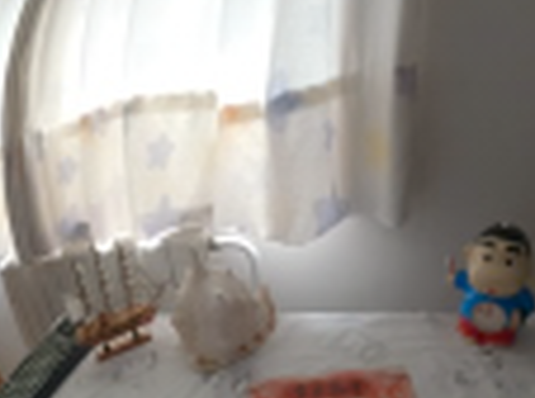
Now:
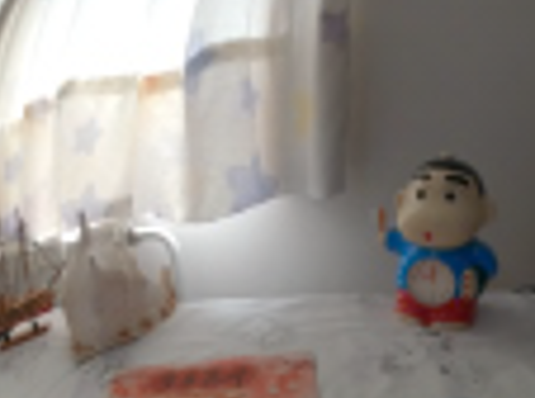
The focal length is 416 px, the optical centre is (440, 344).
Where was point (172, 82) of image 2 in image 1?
[253, 114]
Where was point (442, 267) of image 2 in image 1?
[497, 308]
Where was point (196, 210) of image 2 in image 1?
[284, 234]
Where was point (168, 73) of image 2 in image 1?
[247, 105]
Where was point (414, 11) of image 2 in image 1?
[472, 59]
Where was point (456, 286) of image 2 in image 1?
[506, 322]
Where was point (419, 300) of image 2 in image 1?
[476, 327]
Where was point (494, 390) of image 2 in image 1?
out of view
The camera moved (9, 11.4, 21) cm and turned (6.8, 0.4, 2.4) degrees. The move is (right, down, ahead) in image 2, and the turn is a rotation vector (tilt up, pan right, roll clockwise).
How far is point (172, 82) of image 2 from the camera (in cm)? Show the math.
Same point in image 1: (253, 114)
Lens distortion: too large to triangulate
Estimated depth ≈ 50.5 cm
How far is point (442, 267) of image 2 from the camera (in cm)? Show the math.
Same point in image 1: (497, 308)
Lens distortion: small
With the camera's turn undone = (497, 308) rotated by (-6.8, -0.4, -2.4) degrees = (493, 355)
Disparity in y = 355 - 267 = 88 px
Pixels from centre = 355 - 344 = 11 px
Depth = (focal length * move down - pixels from centre * move ahead) / disparity = (416 * 11.4 - 11 * 21) / 88 = (4742.4 - 231) / 88 = 4511.4 / 88 = 51.3 cm
